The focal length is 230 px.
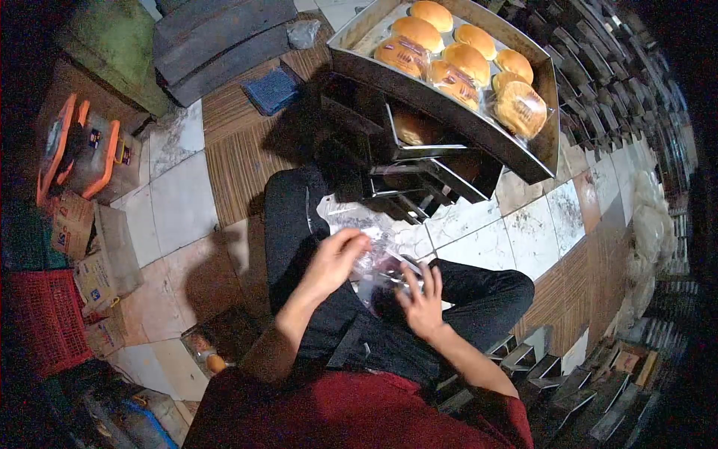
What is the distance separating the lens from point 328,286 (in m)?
0.302

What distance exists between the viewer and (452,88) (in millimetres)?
283

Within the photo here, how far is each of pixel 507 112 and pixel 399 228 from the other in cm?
62.1

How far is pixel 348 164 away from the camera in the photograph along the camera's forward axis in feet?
2.884

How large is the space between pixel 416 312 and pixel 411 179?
0.398 m

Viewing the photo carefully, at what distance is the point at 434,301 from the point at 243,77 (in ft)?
4.041

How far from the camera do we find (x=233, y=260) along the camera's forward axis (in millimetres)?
814

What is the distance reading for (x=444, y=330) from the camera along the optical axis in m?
0.378

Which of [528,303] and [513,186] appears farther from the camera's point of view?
[513,186]

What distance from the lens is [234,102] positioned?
87.1cm

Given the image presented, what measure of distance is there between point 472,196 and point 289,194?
657mm

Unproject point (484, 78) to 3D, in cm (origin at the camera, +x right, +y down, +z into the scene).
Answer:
(25.5, -28.7, 32.8)

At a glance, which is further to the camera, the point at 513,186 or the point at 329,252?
the point at 513,186

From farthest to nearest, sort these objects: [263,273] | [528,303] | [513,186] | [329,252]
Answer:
[513,186] > [263,273] > [528,303] > [329,252]

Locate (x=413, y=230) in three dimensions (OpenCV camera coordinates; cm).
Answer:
(23.3, 2.2, 89.3)

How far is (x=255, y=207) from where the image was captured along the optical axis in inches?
33.46

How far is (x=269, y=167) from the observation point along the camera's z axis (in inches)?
33.71

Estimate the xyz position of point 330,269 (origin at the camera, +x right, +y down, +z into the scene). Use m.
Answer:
(-0.031, 0.058, 0.301)

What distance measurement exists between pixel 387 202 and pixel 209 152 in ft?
2.682

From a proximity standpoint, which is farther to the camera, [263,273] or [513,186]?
[513,186]

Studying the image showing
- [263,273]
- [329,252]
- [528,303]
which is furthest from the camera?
[263,273]

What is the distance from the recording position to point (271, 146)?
2.813ft

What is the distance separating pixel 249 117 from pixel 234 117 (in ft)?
0.276
